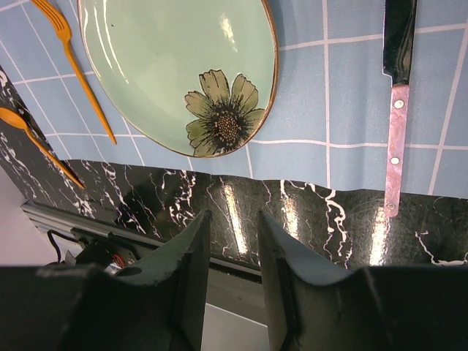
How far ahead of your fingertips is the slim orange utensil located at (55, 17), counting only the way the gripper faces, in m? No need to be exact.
0.24 metres ahead.
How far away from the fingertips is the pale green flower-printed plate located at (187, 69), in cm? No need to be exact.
17 centimetres in a straight line.
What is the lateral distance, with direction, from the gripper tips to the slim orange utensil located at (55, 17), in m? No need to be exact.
From here, 0.19 metres to the left.
